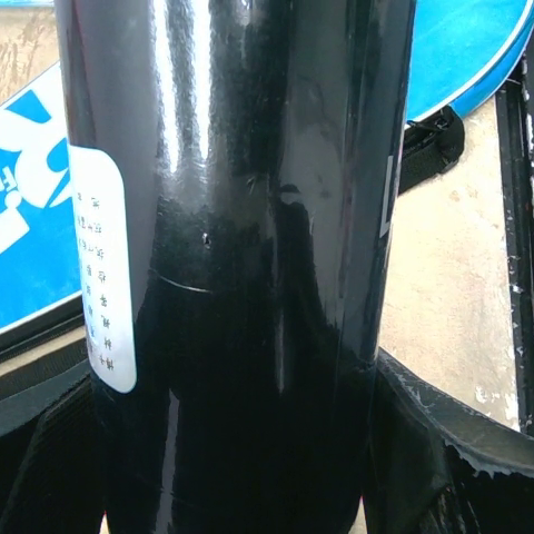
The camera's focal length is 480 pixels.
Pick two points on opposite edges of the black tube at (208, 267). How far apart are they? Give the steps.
True span ≈ 5.4 cm
Endpoints: (82, 267), (385, 267)
Apparent span = 385 − 82 = 303 px
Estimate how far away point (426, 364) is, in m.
0.264
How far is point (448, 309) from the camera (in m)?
0.269
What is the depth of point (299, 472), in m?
0.089
